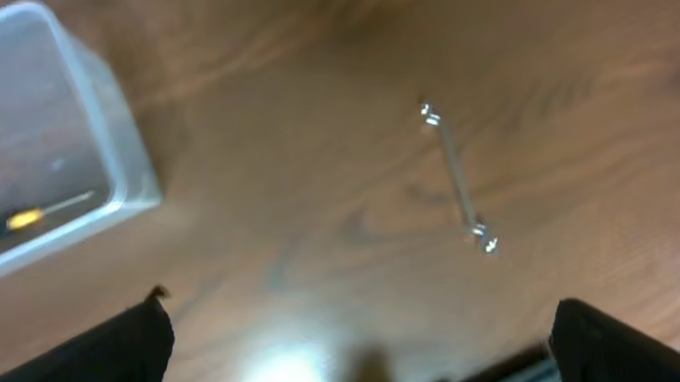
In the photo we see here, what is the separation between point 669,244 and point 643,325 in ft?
0.286

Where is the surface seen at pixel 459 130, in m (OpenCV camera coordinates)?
(0.123, -0.063, 0.405)

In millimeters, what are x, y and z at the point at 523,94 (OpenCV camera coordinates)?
(192, -101, 406)

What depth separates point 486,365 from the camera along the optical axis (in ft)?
1.272

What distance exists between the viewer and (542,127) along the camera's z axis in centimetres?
40.3

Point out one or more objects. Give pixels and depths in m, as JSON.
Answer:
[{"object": "silver wrench", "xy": [457, 178], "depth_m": 0.402}]

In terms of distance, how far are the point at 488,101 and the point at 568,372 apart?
362 millimetres

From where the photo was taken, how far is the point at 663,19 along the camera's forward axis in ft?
1.338

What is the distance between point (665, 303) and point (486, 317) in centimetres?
18.4

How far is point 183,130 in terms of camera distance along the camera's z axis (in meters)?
0.412

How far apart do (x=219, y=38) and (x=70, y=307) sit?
30.5 centimetres

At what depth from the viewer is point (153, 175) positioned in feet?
1.342

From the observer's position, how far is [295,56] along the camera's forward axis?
16.33 inches

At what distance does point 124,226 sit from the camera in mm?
406

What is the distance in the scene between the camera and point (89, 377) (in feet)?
0.233
